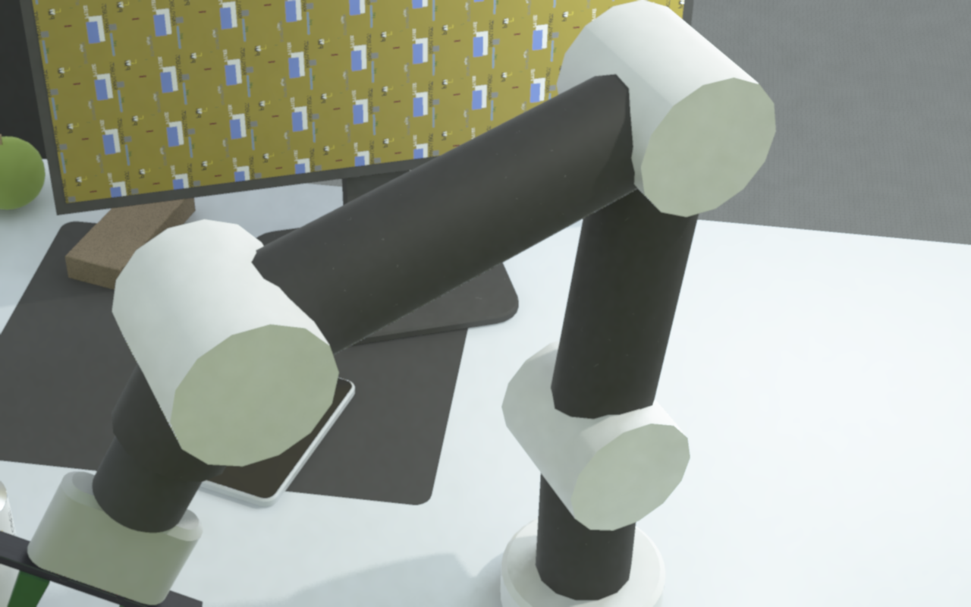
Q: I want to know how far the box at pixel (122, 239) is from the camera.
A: 150 centimeters
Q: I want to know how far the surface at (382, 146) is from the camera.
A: 141 centimeters
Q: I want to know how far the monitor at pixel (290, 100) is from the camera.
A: 136 centimeters
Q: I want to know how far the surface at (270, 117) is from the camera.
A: 136 centimeters
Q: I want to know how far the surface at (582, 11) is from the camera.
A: 138 centimeters
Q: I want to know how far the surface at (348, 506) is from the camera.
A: 128 centimeters
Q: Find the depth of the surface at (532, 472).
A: 131 centimeters
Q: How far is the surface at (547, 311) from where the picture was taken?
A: 147 centimeters
